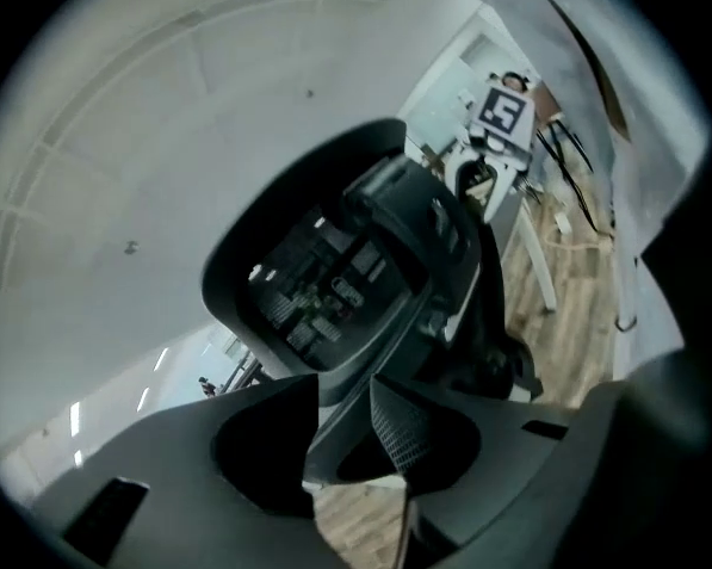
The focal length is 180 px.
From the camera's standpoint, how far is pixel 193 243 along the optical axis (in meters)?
2.79

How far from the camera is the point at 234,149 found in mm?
2143

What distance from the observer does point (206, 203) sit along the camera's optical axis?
247.7 centimetres

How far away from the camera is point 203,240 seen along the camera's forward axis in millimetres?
3012

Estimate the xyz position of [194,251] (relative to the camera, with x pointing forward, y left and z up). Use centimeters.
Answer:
(295.4, 335.7, 71.0)

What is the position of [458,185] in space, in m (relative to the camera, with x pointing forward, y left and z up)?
(0.242, -0.162, 0.156)

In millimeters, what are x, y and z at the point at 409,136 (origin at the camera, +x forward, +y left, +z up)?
(4274, -1587, 4307)

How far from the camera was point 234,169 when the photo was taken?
8.125 feet

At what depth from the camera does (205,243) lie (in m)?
3.15

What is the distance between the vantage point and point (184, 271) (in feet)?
9.70

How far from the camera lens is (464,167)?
22.6 cm

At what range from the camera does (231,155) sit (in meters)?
2.19
